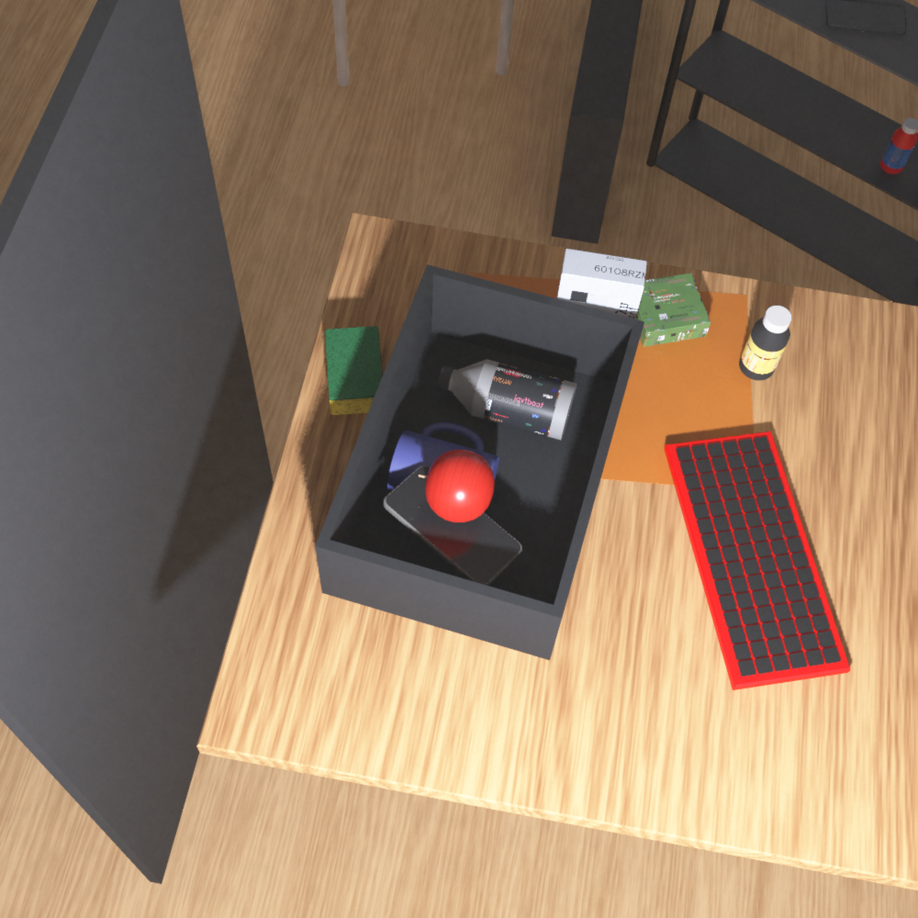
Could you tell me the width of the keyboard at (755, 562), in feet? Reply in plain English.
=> The span of the keyboard at (755, 562) from edge to edge is 0.4 feet.
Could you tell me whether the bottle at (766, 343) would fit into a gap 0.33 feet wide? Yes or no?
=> Yes.
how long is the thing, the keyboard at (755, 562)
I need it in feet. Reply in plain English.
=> The true length of the keyboard at (755, 562), not its pixel size, is 1.0 feet.
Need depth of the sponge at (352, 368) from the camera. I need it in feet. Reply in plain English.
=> From the viewpoint of this photo, the sponge at (352, 368) is 4.8 feet away.
